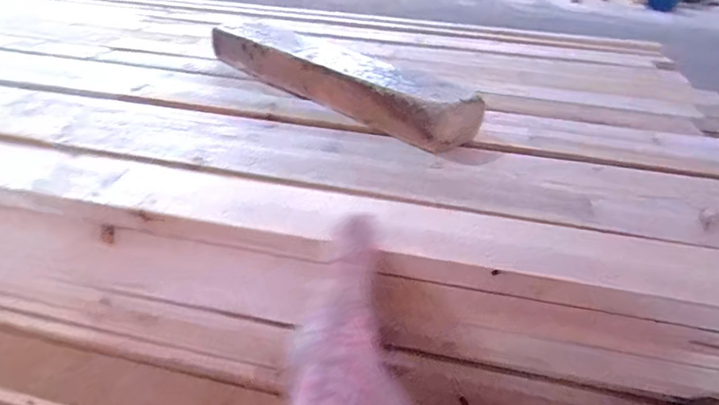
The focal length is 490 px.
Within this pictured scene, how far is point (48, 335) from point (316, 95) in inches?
14.91

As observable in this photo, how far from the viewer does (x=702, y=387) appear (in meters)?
0.315

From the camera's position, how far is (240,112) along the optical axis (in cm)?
54.1

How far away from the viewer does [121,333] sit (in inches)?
18.47

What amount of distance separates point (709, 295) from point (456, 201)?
0.182m

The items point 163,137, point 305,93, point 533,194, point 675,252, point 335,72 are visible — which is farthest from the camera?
point 305,93

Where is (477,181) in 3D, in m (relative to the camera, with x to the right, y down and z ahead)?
(0.105, -0.019, 0.434)

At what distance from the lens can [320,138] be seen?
48.4cm

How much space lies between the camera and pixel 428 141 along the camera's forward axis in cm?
47.0

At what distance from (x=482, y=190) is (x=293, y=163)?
16.8 centimetres

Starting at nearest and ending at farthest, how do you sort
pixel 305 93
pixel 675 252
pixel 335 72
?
pixel 675 252 < pixel 335 72 < pixel 305 93

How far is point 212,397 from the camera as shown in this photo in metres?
0.452

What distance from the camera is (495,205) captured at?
15.76 inches

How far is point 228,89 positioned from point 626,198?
1.499 ft

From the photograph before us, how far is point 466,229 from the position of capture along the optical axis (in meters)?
0.327

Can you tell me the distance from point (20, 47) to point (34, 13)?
0.711 feet

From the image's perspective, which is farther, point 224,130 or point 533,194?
point 224,130

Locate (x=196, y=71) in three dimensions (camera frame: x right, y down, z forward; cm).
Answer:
(-22.7, -18.2, 67.5)

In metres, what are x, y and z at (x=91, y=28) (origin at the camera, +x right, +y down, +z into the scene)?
(-0.453, -0.294, 0.822)

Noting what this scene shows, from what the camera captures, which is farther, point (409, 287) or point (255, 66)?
point (255, 66)

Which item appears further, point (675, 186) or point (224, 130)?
point (224, 130)

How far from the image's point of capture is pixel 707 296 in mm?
274

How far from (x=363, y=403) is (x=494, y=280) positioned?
109 mm
